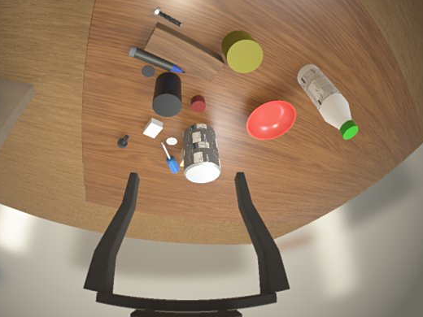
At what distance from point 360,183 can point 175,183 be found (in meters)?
0.99

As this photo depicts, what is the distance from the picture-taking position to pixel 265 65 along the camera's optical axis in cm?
33.1

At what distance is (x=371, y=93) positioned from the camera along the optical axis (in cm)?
40.1

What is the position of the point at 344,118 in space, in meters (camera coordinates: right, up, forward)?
(0.211, 0.058, 0.263)

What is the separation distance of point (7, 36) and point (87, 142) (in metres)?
1.15

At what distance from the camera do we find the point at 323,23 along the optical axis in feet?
0.86

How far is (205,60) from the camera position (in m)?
0.28

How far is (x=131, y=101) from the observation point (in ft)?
1.18

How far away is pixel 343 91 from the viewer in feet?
1.29

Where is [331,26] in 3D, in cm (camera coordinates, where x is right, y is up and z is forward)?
(23.2, 23.0, 26.7)

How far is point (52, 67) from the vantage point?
2.806 feet

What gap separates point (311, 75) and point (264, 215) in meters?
0.83

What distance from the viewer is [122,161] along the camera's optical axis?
51.2cm

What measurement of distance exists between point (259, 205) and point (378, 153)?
60.1 cm

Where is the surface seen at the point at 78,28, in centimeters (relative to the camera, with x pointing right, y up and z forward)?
(-68.1, 69.2, 72.8)

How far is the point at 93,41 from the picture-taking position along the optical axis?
0.798 feet

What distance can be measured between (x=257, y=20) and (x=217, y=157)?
0.859ft
